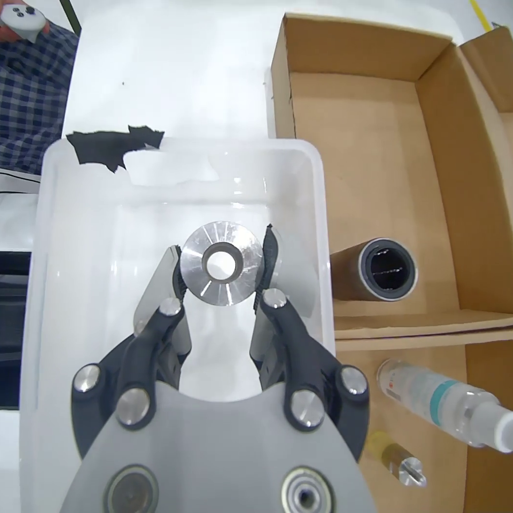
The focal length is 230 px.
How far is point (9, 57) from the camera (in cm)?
38.3
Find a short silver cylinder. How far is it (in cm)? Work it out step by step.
Location: (213, 285)
Edge pixels: (180, 263), (262, 263)
Span in the image = 262 - 180 = 82 px
True span ~ 3.9 cm
Depth = focal length * true span / span in the image = 230 * 3.9 / 82 = 10.9 cm
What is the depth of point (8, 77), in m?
0.366
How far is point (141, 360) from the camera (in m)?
0.069
